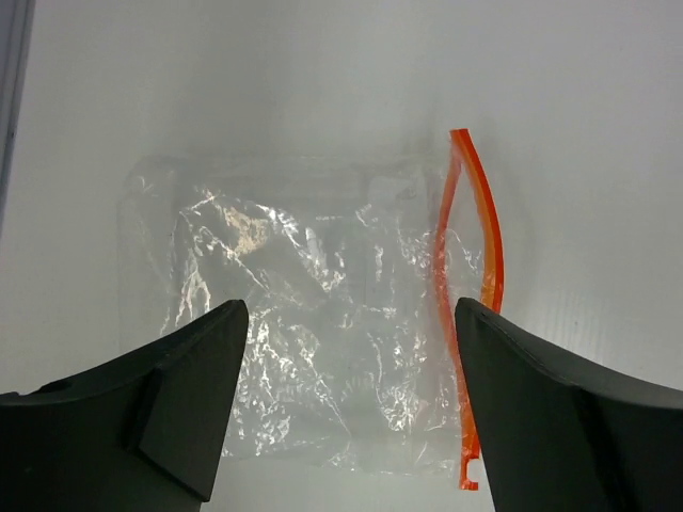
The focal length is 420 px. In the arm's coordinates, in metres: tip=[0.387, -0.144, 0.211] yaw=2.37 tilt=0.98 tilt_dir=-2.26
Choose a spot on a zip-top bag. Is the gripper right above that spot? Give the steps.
Zip-top bag: at (310, 288)
Where the gripper would land: (380, 304)
Offset right in the picture ≈ -0.058 m
Offset up in the picture ≈ 0.014 m
Picture right, in the arm's axes = (cos(yaw), sin(yaw)) = (cos(2.37), sin(2.37)) = (-0.717, 0.697)
Picture up, in the arm's axes = (-sin(yaw), cos(yaw)) = (-0.697, -0.717)
Move = offset right × picture right + offset up × picture up = -0.058 × (-0.717, 0.697) + 0.014 × (-0.697, -0.717) = (0.032, -0.050) m
Goal = tip + move = (0.387, -0.144) + (0.032, -0.050) = (0.419, -0.194) m
Length of the move = √(0.032² + (-0.050)²) = 0.059 m
Lined up (within 0.02 m)? 0.059 ≥ 0.02, so no
